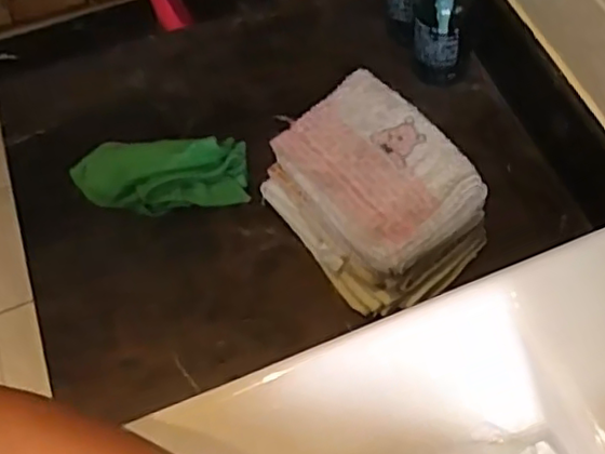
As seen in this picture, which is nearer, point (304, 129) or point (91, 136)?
point (304, 129)

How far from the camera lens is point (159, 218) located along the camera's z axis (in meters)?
0.703

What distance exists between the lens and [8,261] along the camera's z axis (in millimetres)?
1565

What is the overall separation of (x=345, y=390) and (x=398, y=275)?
119 millimetres

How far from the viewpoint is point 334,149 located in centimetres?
59.1

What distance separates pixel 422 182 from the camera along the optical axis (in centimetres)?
57.2

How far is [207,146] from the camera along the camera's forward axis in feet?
2.217

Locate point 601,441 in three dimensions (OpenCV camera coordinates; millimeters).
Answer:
(192, 138, 424)

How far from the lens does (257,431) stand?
0.463 meters

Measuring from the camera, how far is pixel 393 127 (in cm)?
59.7

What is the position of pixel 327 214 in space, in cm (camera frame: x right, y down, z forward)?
(2.2, -1.0, 58.3)

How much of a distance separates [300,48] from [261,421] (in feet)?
1.461

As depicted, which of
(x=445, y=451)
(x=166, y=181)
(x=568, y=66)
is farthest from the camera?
(x=166, y=181)

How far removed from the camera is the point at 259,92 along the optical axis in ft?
2.513

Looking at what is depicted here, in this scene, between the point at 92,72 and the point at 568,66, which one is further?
the point at 92,72

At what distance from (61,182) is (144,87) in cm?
13.1

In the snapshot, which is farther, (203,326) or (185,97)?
(185,97)

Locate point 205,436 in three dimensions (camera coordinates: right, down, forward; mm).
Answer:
(-60, 135, 460)

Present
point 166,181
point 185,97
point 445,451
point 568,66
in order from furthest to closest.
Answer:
point 185,97
point 166,181
point 568,66
point 445,451

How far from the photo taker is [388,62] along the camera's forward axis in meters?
0.767

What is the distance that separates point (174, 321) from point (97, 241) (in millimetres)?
121

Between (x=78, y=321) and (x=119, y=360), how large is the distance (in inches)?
2.36

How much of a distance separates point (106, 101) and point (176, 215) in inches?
6.46
